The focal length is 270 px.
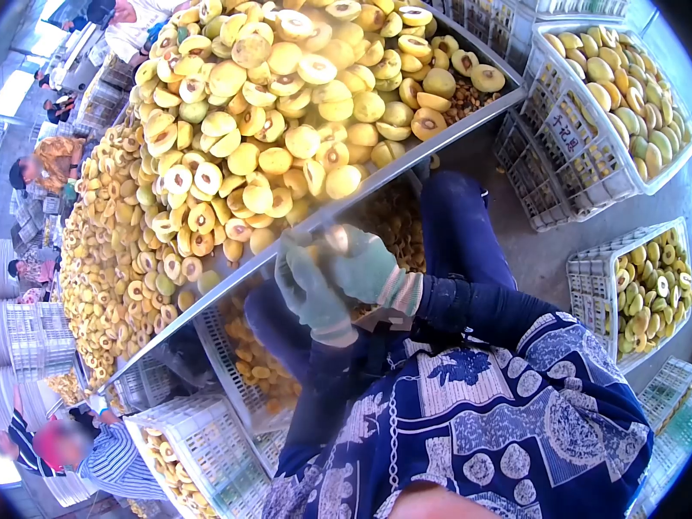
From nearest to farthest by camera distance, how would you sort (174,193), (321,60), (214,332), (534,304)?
(534,304), (321,60), (174,193), (214,332)

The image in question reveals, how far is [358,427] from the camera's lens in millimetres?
242

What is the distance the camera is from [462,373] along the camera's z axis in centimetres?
24.6

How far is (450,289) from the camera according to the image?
0.953 feet

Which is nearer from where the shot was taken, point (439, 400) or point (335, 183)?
point (439, 400)

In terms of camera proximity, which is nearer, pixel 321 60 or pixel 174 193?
pixel 321 60

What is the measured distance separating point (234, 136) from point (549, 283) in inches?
37.77

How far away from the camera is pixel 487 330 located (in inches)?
10.83

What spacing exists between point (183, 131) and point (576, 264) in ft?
3.634

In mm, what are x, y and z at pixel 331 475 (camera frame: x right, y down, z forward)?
(-11, 207, 192)

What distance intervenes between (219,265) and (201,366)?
2.272 feet

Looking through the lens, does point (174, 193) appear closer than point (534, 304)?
No

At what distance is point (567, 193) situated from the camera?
460 millimetres

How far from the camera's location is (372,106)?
0.396 meters

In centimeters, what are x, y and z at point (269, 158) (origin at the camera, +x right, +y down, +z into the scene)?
(-13.1, -17.4, 42.0)

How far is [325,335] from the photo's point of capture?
12.98 inches

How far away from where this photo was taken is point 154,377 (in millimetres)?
1002

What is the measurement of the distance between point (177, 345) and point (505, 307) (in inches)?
44.85

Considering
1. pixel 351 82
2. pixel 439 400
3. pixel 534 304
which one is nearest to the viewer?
pixel 439 400

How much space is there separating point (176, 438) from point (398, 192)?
3.034ft

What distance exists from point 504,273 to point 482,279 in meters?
0.062

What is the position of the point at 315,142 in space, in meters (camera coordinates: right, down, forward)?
(-0.051, -0.199, 0.418)

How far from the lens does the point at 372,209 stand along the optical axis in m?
0.711
